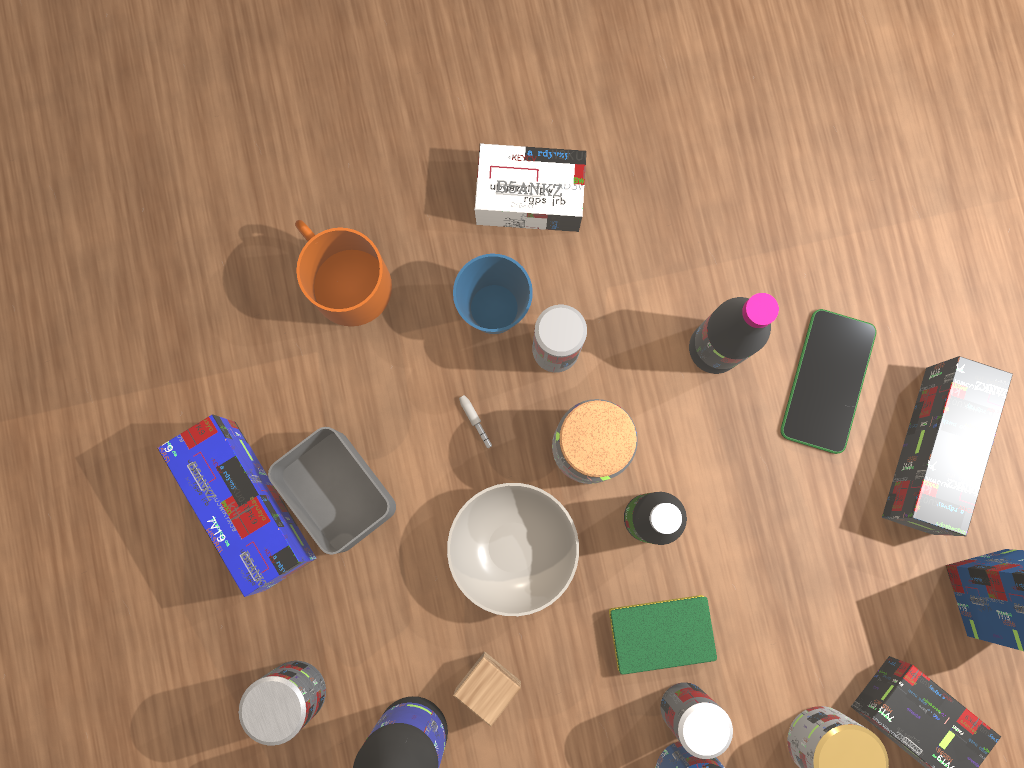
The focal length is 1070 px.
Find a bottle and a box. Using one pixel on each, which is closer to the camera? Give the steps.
Bottle: at (655, 518), depth ≈ 104.7 cm
Box: at (530, 187), depth ≈ 117.1 cm
Depths: 104.7 < 117.1
Closer: bottle
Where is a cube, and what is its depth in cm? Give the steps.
Location: (487, 689)
Edge pixels: (471, 709), (504, 668)
Size in the image = √((504 − 471)² + (709 − 668)²) = 53 px
Real size ≈ 5.5 cm
Distance from the camera = focal length × real size ÷ size in the image = 1070 × 5.5 ÷ 53 = 111.0 cm
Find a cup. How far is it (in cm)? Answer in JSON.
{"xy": [492, 293], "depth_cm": 121.9}
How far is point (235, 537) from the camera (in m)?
1.10
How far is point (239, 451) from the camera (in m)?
1.13
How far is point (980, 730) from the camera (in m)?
1.09
